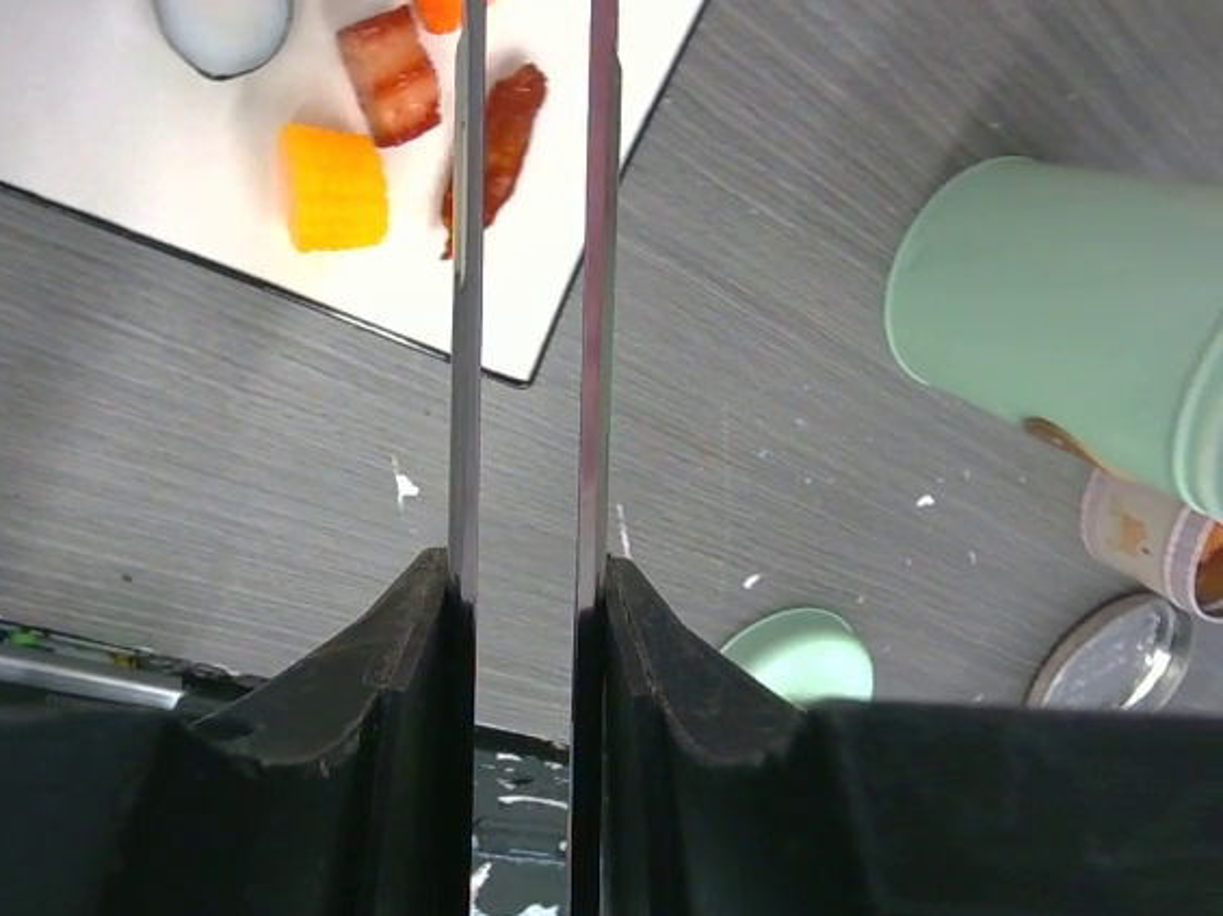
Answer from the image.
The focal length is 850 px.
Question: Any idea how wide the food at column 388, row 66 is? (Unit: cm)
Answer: 2.3

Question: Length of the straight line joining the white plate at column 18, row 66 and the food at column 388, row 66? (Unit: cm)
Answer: 9.6

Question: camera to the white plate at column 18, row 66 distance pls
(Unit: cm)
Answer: 21.8

